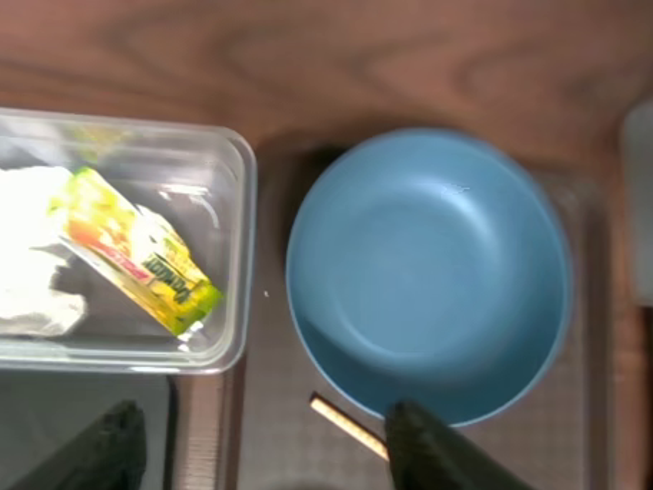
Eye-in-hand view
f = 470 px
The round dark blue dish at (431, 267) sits 301 mm from the gripper's fingertips.
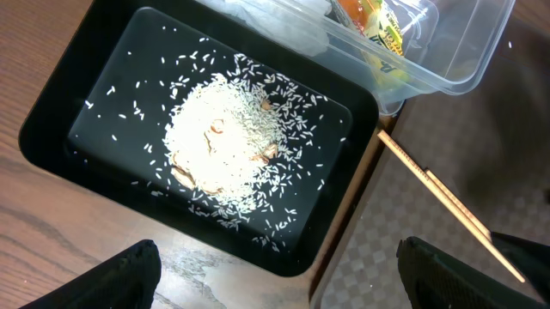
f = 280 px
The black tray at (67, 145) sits 267 mm from the gripper's fingertips.
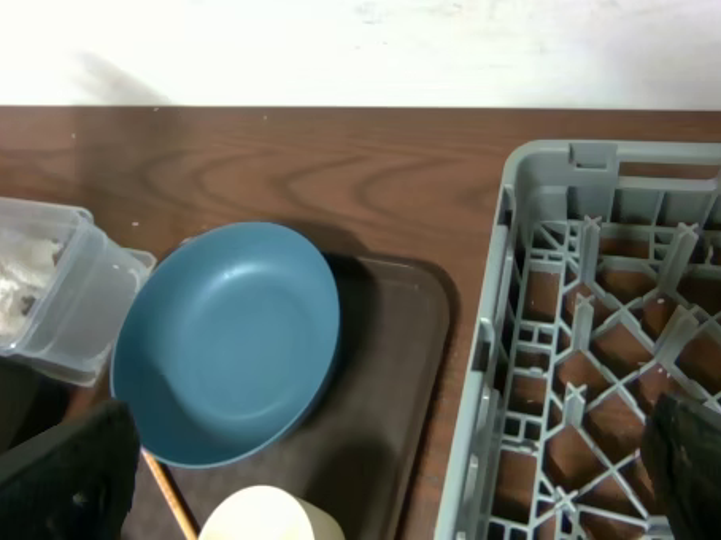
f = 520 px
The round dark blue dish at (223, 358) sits 387 mm from the gripper's fingertips.
